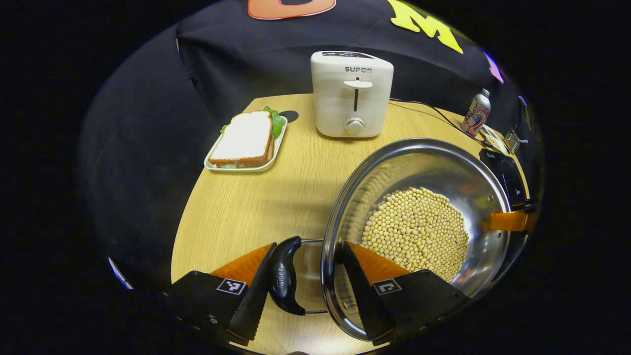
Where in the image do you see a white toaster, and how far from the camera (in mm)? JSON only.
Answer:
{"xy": [351, 93], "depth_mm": 192}

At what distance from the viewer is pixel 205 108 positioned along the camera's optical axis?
1.457 ft

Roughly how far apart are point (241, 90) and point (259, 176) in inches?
16.69

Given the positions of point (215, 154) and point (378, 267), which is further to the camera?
point (215, 154)

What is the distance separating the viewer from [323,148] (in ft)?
0.85

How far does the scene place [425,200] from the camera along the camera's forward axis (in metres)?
0.18

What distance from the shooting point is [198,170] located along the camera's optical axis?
490 millimetres

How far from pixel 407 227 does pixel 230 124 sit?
0.34 m

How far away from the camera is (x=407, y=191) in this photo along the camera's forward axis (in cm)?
18.8

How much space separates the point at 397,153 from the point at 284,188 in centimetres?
15.5

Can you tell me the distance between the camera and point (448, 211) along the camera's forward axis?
0.16 m

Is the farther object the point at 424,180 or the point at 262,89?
the point at 262,89

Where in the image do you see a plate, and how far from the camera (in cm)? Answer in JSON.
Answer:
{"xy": [252, 169], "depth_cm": 21.8}

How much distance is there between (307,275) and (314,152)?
0.673ft

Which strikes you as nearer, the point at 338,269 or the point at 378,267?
the point at 378,267

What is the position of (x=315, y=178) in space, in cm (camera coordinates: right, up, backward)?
(0.1, 0.3, -22.6)

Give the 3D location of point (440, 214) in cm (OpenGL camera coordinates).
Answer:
(17.5, -5.4, -16.3)

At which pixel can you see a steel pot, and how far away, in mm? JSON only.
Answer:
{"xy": [444, 167], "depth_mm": 162}

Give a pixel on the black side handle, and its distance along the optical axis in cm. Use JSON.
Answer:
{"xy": [283, 276], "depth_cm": 9.4}

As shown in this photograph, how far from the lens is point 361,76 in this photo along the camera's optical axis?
0.17 meters

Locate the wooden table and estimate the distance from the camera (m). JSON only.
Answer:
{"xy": [276, 196], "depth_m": 0.210}

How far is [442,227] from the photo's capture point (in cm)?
15.2
